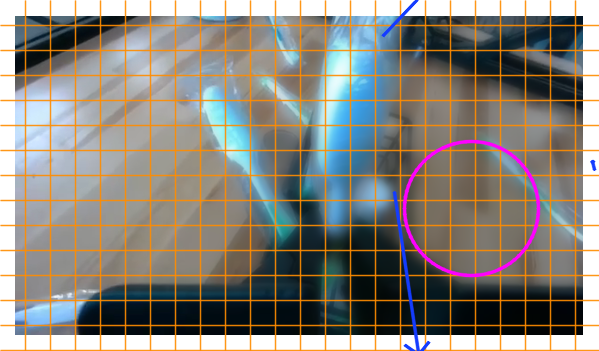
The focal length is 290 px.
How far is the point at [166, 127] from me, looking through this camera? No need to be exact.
308 mm

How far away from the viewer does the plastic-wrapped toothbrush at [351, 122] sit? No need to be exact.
68 mm

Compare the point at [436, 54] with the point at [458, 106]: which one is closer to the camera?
the point at [458, 106]

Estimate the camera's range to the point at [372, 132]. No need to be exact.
69 mm

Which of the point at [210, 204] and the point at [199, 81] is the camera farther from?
the point at [199, 81]

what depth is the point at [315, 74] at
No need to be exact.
411 mm

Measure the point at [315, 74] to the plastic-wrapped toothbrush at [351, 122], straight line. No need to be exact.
369 mm

